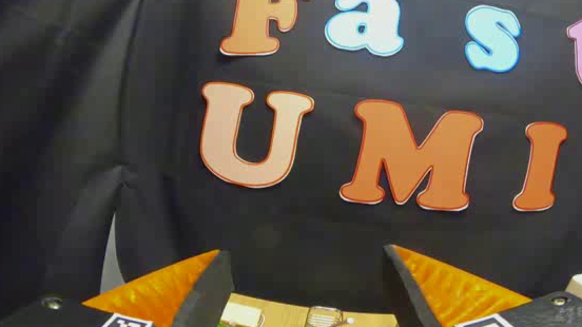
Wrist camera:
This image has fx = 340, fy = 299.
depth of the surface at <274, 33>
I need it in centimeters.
89.1 cm.

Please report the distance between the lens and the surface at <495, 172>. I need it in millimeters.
815 mm.

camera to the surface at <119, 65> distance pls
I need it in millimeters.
850 mm.

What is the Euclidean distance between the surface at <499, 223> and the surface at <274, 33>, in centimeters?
90.5 cm.

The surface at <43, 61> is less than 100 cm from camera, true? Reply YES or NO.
YES.

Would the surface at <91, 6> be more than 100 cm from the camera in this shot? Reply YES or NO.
NO.

